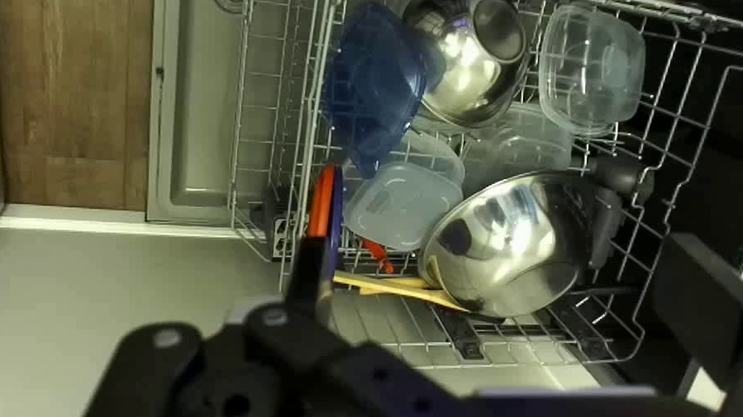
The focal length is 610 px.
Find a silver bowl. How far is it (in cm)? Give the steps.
Position in the image: (463, 16)
Edge pixels: (428, 63), (526, 39)
Span in the image = √((526 - 428)² + (63 - 39)²) = 101 px
True span ≈ 13.2 cm
Distance = focal length · true span / span in the image = 610 · 13.2 / 101 = 79.7 cm
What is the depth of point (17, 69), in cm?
116.7
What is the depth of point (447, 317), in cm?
101.6
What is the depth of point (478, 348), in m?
0.96
